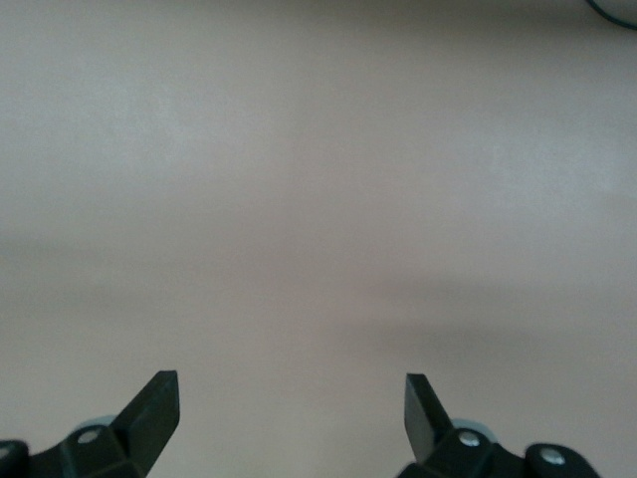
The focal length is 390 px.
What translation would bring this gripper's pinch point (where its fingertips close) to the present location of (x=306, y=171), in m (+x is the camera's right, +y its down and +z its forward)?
(-0.011, -0.160, 0.398)

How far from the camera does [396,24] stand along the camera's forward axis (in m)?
0.53

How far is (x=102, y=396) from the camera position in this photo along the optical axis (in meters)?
0.60

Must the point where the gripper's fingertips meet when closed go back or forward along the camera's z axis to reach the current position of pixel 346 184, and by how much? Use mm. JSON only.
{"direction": "forward", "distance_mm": 402}

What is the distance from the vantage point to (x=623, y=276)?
23.49 inches

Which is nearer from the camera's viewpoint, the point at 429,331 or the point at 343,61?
the point at 343,61

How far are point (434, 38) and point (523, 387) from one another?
0.56 metres

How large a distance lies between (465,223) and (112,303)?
547 mm

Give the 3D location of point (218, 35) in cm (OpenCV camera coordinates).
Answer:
(-14.2, -28.4, 52.9)

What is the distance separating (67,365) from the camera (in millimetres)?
594

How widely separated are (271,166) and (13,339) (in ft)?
1.56

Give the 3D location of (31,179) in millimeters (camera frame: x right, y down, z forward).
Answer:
(-419, -88, 551)

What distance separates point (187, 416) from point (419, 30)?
0.68 metres

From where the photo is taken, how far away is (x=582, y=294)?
59.9 centimetres

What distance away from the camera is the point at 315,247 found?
22.79 inches

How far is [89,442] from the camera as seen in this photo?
10.3cm

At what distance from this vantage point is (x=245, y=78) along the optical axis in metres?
0.54

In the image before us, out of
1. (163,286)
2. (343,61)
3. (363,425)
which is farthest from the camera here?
(363,425)

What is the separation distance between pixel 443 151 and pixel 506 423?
453mm

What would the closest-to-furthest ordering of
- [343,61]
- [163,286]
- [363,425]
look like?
[343,61] < [163,286] < [363,425]

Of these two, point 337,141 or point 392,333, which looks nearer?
point 337,141

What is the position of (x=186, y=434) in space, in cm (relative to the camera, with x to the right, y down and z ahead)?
(-21.6, 31.3, 61.5)

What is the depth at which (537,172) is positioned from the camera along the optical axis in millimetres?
569

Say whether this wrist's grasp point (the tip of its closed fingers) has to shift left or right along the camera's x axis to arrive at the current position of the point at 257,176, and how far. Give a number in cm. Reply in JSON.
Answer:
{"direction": "left", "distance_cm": 8.2}

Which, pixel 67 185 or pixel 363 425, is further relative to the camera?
pixel 363 425

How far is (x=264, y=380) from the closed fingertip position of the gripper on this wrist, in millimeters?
479

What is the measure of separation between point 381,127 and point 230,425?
0.52 m
